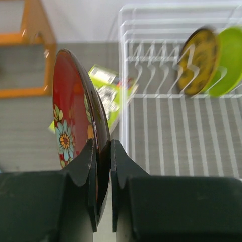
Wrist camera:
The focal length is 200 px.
Operator: What's the spatial distance between the amber dark-rimmed plate at (x=199, y=60) and the lime green plate at (x=235, y=57), in mm? Use a full sentence.
Robot: Between the amber dark-rimmed plate at (x=199, y=60) and the lime green plate at (x=235, y=57), the distance is 69 mm.
Operator: In terms of distance from the camera, does the lime green plate at (x=235, y=57) exceed the dark red patterned plate at (x=73, y=136)?
Robot: Yes.
Operator: Distance of the amber dark-rimmed plate at (x=199, y=60) from the lens, in mm? Use a full sentence.
Robot: The camera depth at the amber dark-rimmed plate at (x=199, y=60) is 447 mm.
Operator: How far into the scene is the point at (x=217, y=48), counting from the camera, in mm? Use a full sentence.
Robot: The camera sees the point at (x=217, y=48) at a depth of 394 mm.
